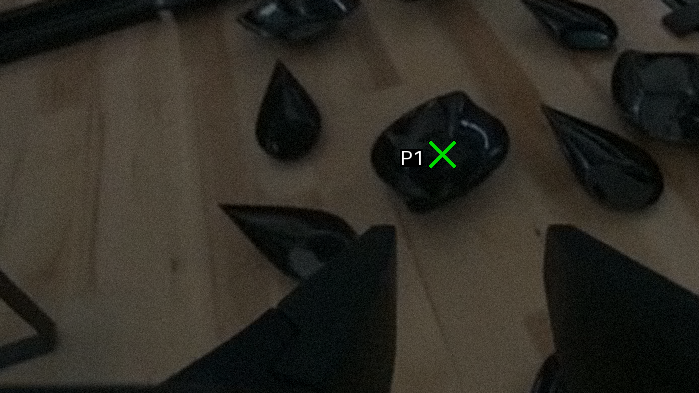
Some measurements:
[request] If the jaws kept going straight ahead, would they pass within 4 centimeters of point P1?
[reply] no
